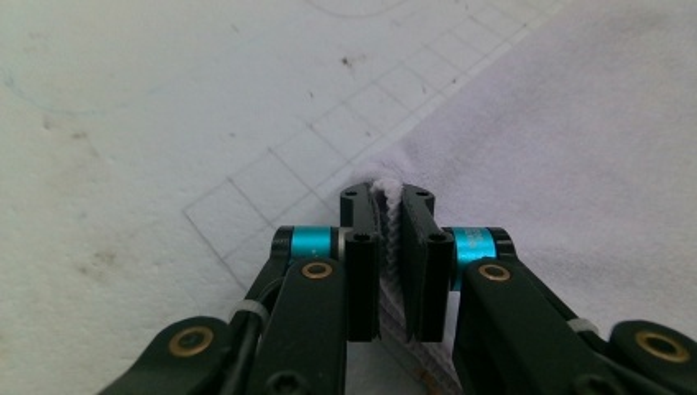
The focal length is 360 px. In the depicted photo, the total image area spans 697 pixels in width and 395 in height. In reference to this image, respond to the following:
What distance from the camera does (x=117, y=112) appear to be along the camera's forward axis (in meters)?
0.142

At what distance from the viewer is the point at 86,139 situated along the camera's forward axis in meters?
0.134

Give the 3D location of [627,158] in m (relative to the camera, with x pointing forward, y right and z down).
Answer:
(0.153, 0.120, -0.017)

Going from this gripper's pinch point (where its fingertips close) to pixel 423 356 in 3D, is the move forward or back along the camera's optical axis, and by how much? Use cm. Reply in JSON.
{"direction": "back", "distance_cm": 2.0}

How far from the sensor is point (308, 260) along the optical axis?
7.4 centimetres

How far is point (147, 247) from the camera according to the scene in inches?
4.58

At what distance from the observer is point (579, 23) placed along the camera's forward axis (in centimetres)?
19.3

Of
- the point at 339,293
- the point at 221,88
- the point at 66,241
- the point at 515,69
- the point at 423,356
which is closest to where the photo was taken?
the point at 339,293

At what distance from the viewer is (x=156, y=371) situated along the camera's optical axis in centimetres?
5.2

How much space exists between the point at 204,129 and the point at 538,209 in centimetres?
12.9

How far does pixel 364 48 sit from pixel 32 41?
14.8 cm

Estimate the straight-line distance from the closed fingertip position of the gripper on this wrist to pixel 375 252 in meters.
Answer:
0.035

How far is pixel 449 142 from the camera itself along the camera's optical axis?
14.2 centimetres

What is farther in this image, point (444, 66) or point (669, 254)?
point (444, 66)

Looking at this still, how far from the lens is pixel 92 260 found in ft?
0.370

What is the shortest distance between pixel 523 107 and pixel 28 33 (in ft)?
0.741

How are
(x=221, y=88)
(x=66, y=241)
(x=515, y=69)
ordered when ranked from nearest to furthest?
(x=66, y=241)
(x=221, y=88)
(x=515, y=69)

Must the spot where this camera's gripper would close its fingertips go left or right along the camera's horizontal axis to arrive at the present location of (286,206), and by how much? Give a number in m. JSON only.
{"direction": "left", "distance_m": 0.032}

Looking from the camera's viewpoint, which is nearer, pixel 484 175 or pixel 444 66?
pixel 484 175

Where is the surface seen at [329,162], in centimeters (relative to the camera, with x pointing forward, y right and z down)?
(14.0, -0.7, -1.4)

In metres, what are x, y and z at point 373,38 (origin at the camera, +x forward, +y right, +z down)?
(0.177, 0.013, -0.079)

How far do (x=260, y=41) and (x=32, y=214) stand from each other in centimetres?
11.4

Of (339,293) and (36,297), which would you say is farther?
(36,297)

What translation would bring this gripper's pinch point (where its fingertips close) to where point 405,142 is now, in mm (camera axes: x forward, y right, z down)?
(25, 12, -29)

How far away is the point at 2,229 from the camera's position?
115mm

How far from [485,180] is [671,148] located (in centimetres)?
9.8

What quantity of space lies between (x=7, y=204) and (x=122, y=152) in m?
0.038
